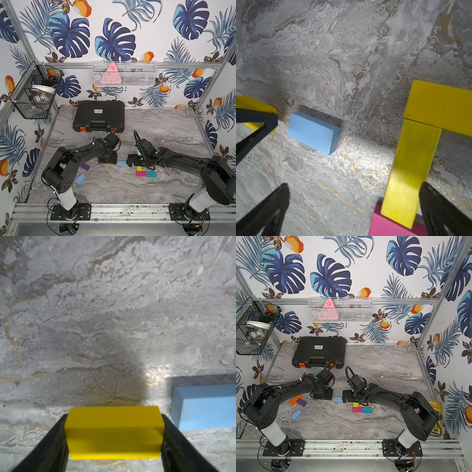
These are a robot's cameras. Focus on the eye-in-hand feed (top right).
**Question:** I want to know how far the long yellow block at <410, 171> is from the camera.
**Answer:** about 11.5 cm

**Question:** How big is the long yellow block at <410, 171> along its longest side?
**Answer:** about 8.9 cm

